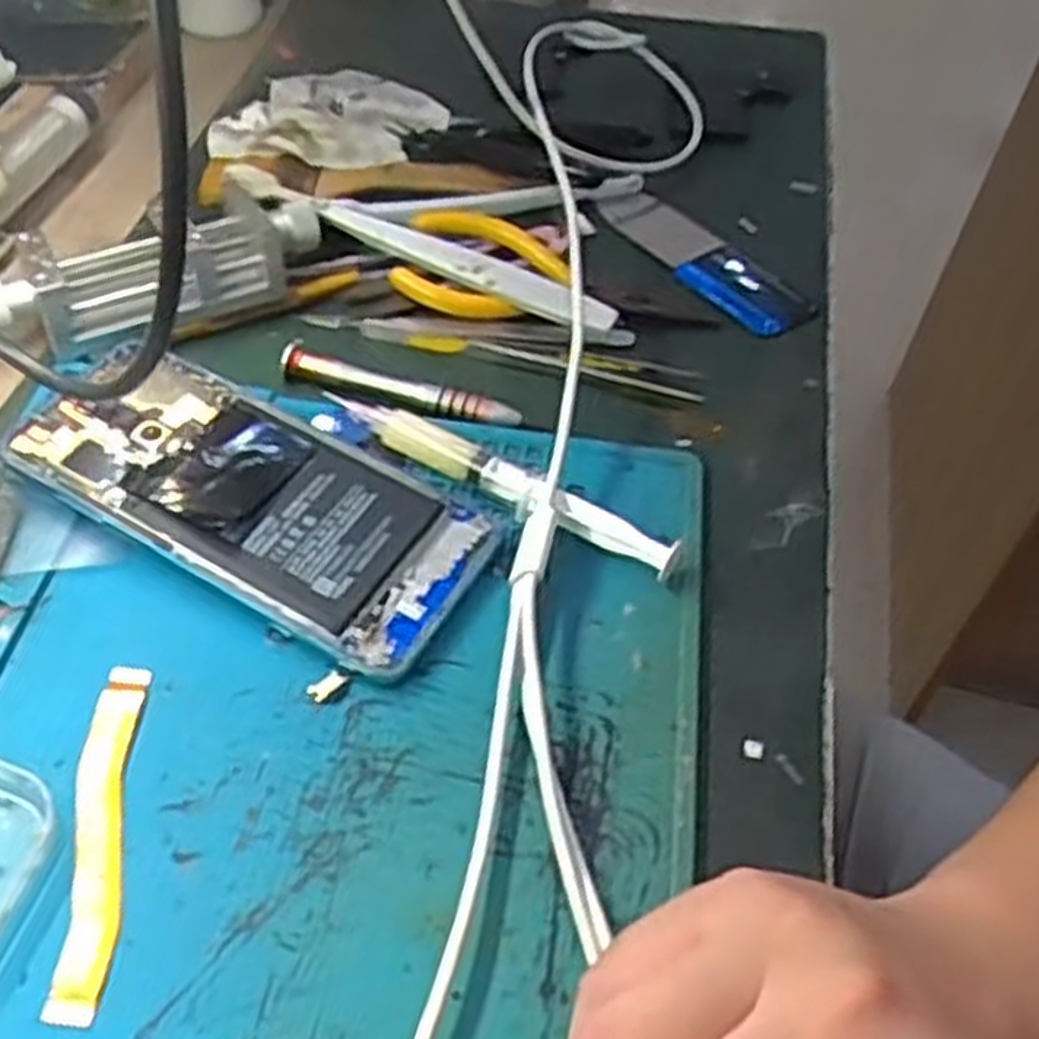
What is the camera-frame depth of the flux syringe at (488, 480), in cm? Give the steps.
Edge pixels: (325, 395), (679, 565)
Physical span across the line of sight ≈ 13.4 cm
Span in pixels = √((679 − 325)² + (565 − 395)²) = 393 px
Focal length ≈ 1100 px
Distance from the camera = focal length × physical span ÷ span in pixels = 1100 × 13.4 ÷ 393 = 37.5 cm
